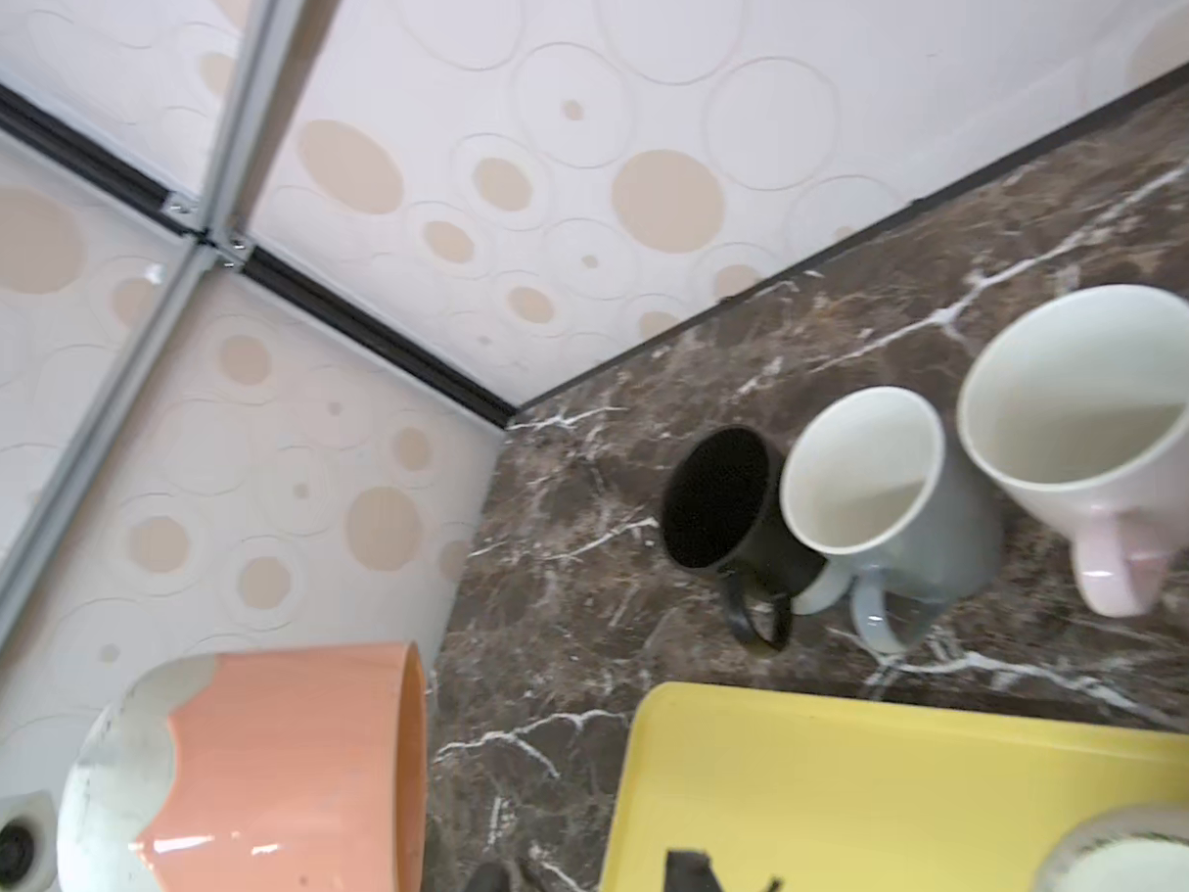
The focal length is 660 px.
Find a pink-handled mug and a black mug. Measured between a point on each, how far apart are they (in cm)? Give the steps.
Pink-handled mug: pixel (1095, 407), depth ≈ 28.8 cm
Black mug: pixel (710, 517), depth ≈ 43.0 cm
Offset across the image ≈ 15.0 cm
Depth offset = 43.0 - 28.8 = 14.2 cm
Straight-line distance = sqrt(offset across the image^2 + depth offset^2) = sqrt(15.0^2 + 14.2^2) = 20.7 cm
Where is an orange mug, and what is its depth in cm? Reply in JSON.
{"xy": [241, 835], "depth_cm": 18.2}
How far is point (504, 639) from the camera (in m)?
0.710
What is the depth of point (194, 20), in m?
0.545
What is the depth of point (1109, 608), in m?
0.235
